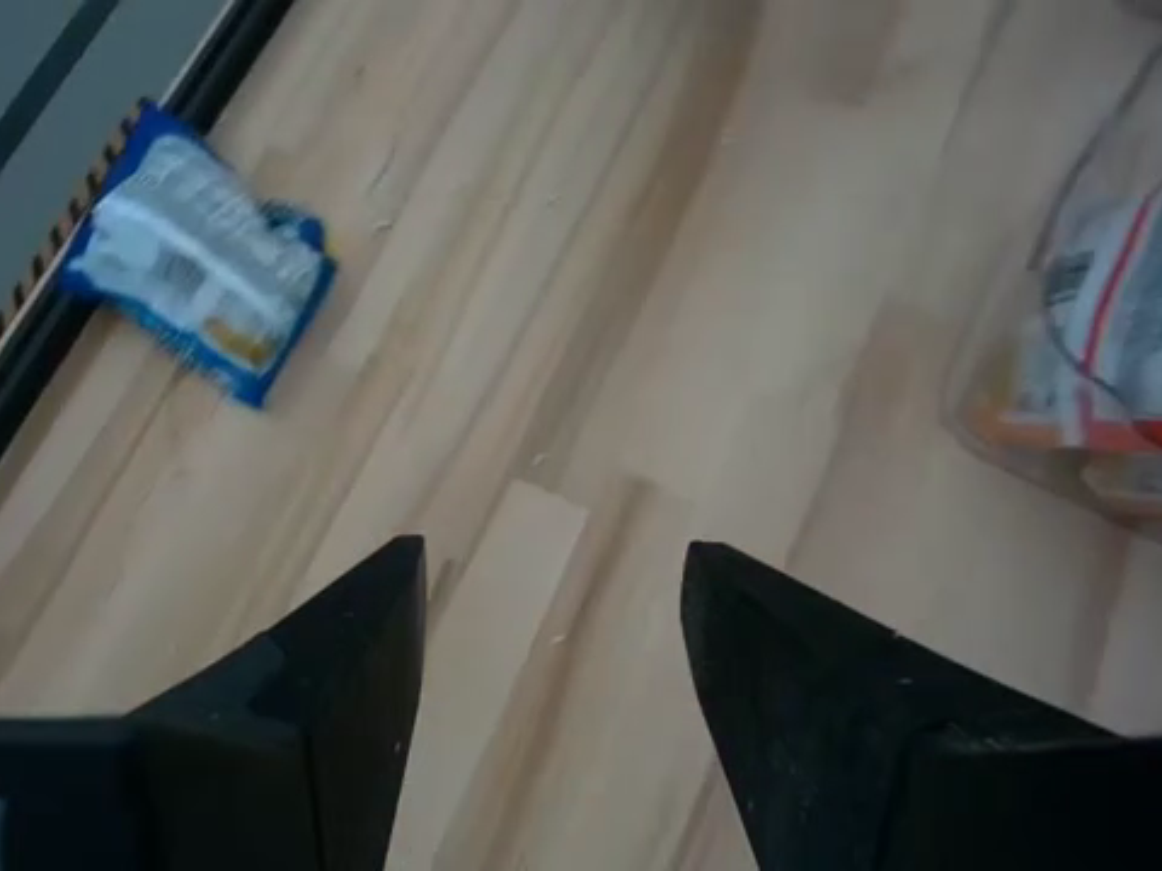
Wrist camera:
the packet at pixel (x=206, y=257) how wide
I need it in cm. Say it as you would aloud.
Twelve centimetres
